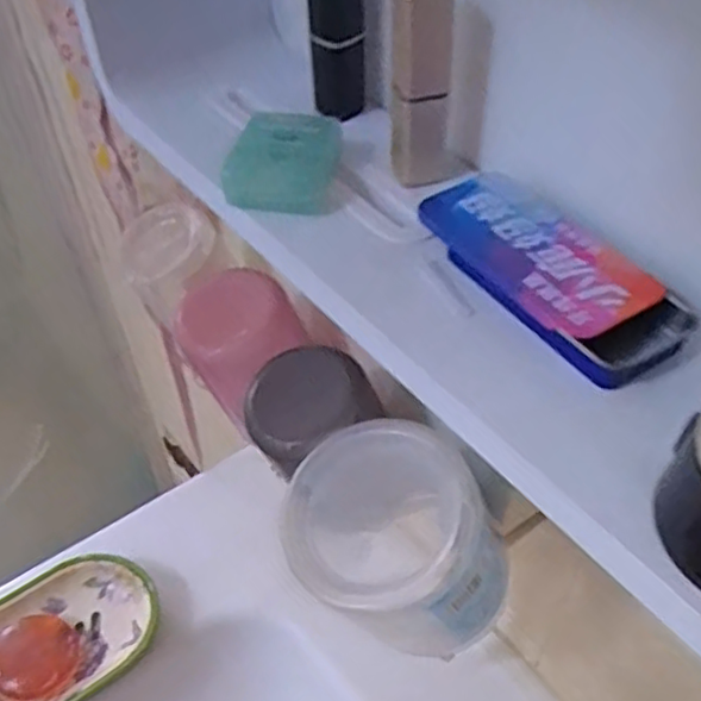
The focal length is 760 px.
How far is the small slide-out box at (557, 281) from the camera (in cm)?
27.8
